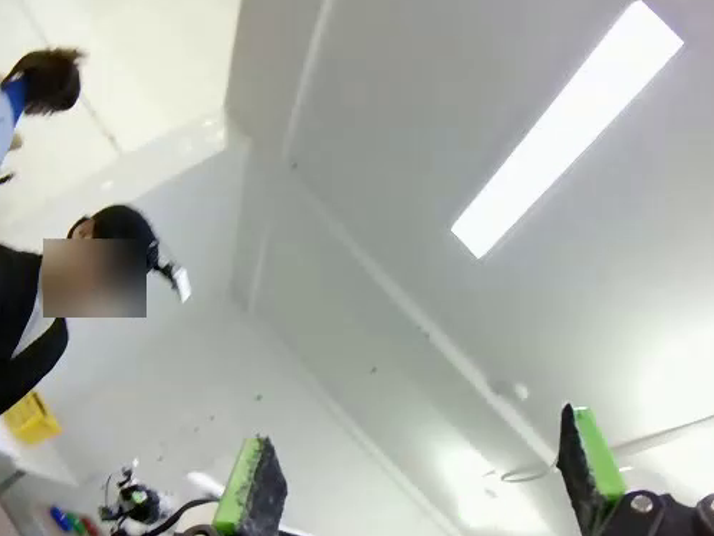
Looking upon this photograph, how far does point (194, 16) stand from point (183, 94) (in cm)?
91.0

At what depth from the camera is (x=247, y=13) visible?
2113mm

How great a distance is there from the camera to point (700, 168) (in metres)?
1.13

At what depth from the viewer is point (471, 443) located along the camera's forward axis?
2.77 meters

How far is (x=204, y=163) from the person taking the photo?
2.55 m

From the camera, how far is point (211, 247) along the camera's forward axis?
329.9 cm

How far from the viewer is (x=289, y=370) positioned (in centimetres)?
394.9

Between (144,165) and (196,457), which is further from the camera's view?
(196,457)

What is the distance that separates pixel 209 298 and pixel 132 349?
0.71 m

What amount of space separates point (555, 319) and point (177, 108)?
11.919 ft

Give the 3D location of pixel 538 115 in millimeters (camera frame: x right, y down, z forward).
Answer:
(526, -455, 1429)

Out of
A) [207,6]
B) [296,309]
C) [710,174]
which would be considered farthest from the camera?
[207,6]

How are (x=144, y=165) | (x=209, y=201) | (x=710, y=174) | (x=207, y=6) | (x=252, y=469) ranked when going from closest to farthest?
(x=252, y=469) → (x=710, y=174) → (x=144, y=165) → (x=209, y=201) → (x=207, y=6)

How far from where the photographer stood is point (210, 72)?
429.8cm

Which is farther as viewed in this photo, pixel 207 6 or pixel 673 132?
pixel 207 6

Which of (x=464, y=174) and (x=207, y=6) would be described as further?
(x=207, y=6)

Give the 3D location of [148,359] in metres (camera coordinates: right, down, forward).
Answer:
(-1.583, 0.676, 3.693)

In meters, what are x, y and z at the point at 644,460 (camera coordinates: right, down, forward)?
(1.172, 0.782, 1.805)

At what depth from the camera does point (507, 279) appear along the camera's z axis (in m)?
1.90

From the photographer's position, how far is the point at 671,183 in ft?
3.99

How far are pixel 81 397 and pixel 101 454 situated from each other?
44.5 centimetres

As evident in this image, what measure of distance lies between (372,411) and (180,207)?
1.86 meters

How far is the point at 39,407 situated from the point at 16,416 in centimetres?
14.2
